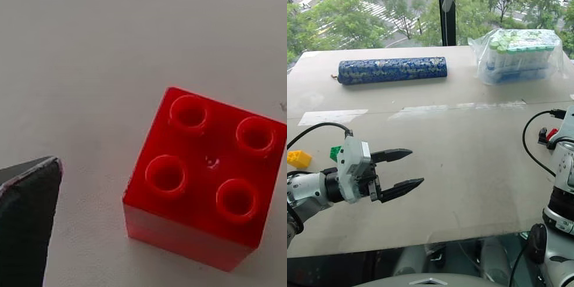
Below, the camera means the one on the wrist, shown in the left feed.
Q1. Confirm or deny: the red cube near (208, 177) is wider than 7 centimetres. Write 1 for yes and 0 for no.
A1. 0

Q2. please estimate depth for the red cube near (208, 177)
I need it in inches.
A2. That's 4.0 inches.

